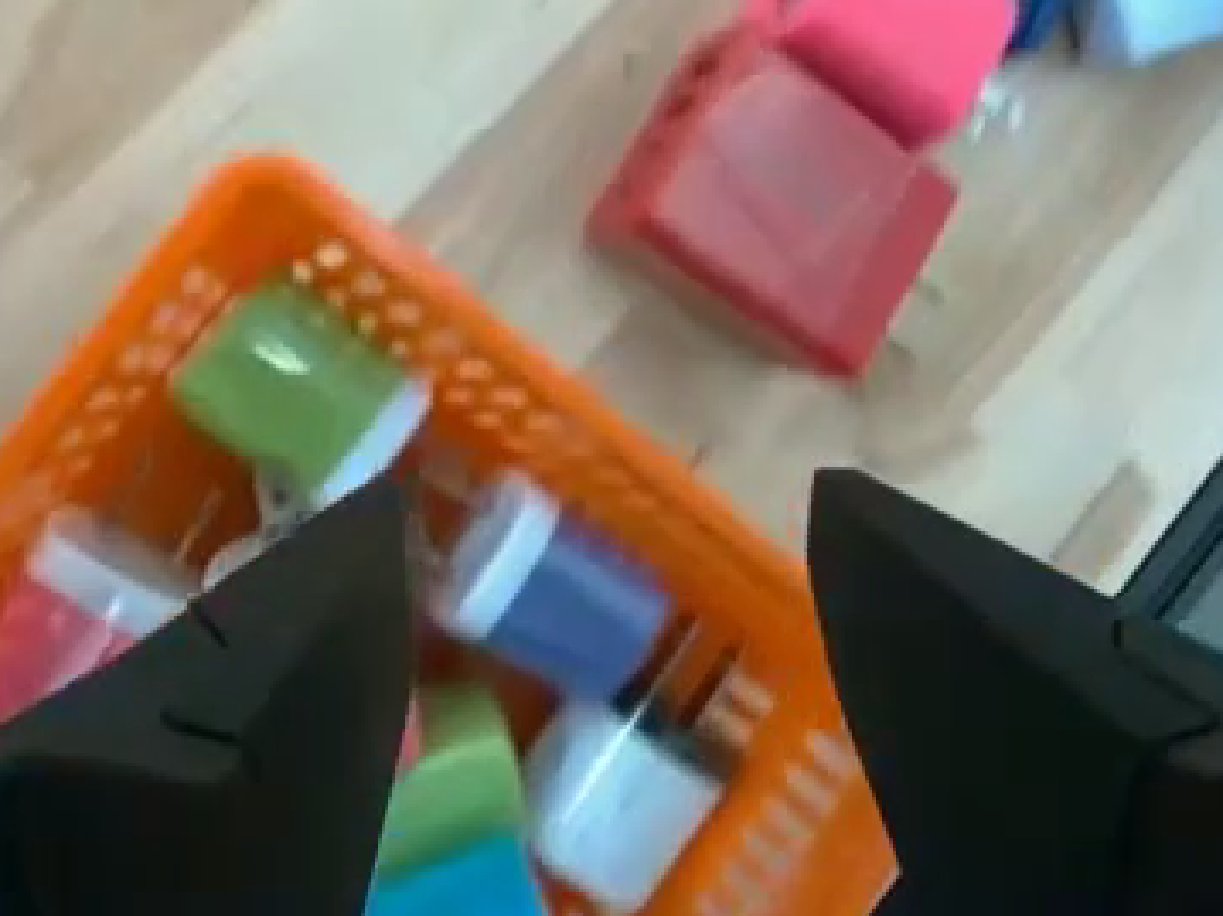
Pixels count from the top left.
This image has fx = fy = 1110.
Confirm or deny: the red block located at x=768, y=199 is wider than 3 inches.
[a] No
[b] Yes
a
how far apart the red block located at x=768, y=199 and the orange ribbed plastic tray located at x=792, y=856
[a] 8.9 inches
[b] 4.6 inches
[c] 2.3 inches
b
